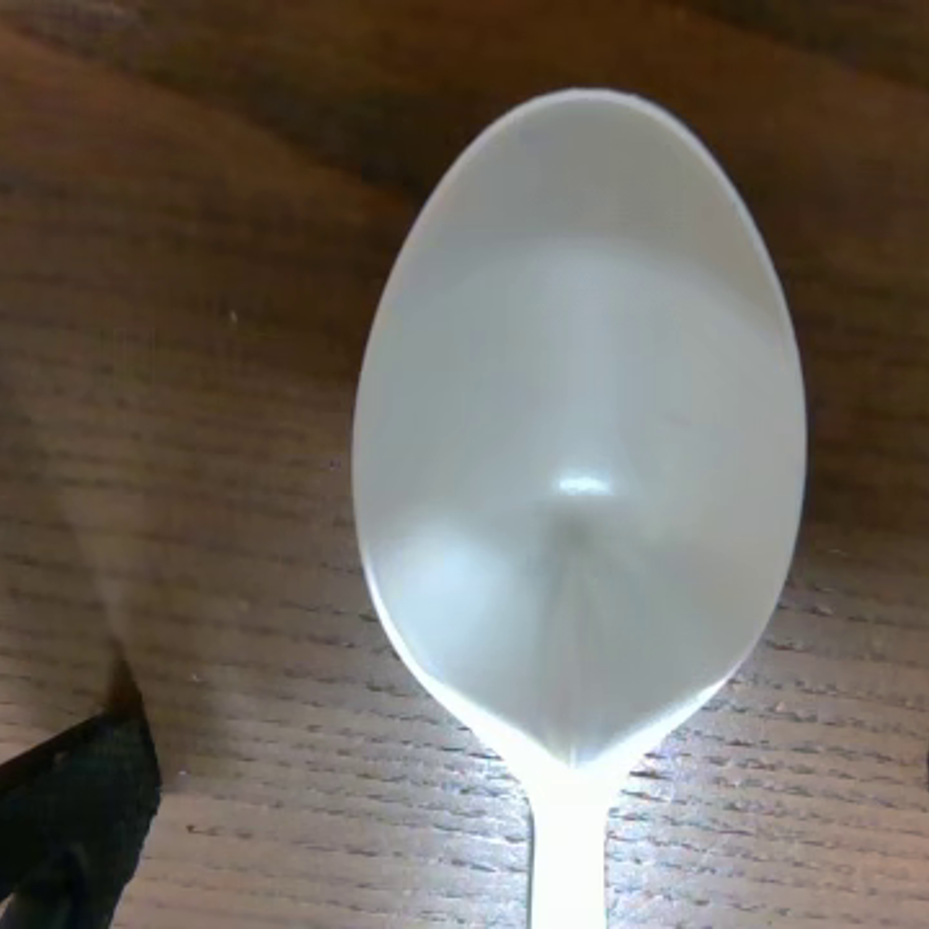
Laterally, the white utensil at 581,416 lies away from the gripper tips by 0.5cm right.
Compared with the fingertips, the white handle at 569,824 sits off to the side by 0.5cm right.
